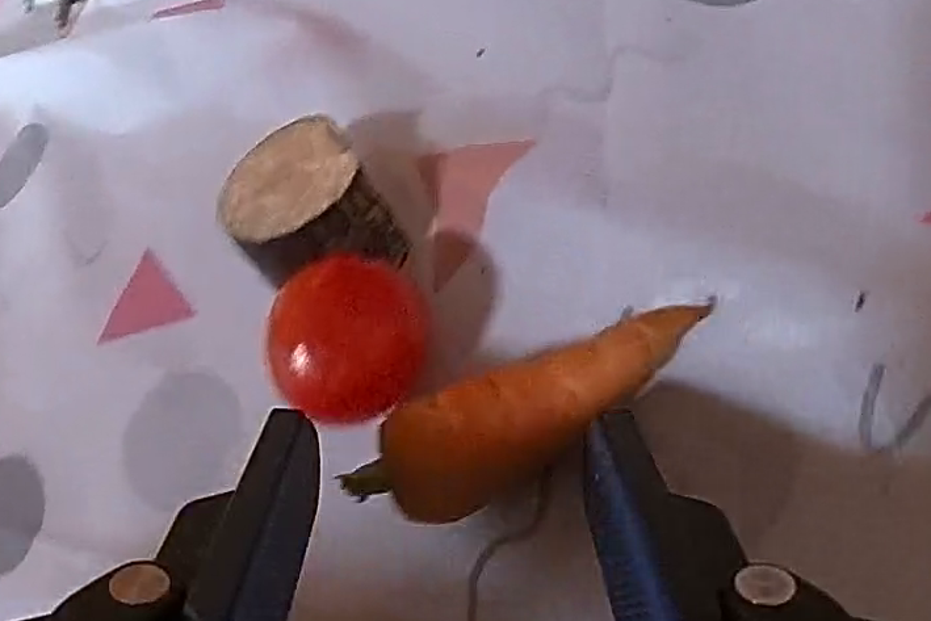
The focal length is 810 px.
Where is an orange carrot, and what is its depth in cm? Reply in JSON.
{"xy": [533, 408], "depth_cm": 12.1}
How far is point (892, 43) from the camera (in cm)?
14.1
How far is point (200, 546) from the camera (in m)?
0.085
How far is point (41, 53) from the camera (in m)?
0.242
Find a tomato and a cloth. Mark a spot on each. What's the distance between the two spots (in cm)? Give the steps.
Tomato: at (346, 336), depth ≈ 13.2 cm
Cloth: at (927, 34), depth ≈ 13.9 cm
Gap across the image ≈ 12.6 cm
Depth gap = 13.9 − 13.2 = 0.7 cm
Straight-line distance = √(gap across the image² + depth gap²) = √(12.6² + 0.7²) = 12.6 cm
